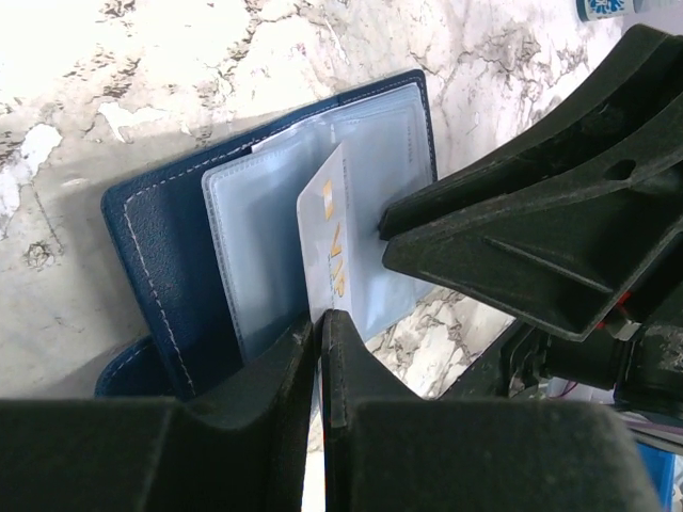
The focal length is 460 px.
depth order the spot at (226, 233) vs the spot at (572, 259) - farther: The spot at (572, 259)
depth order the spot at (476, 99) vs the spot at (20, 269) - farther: The spot at (476, 99)
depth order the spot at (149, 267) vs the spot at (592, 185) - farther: The spot at (592, 185)
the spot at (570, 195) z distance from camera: 14.7 centimeters
